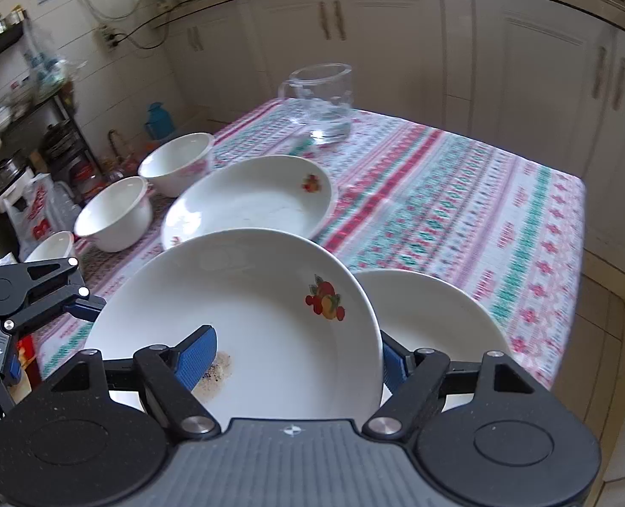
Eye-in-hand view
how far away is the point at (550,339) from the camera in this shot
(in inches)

7.4 inches.

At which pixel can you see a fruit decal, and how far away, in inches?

(311,184), 13.0 inches

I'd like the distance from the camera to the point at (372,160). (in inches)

14.6 inches.

